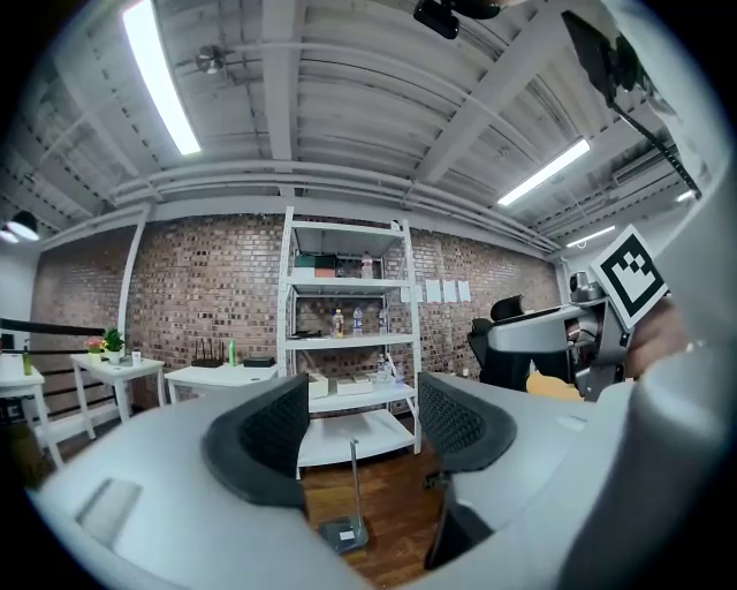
depth to the surface at column 325, row 322	5 feet
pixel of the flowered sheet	Not in the image
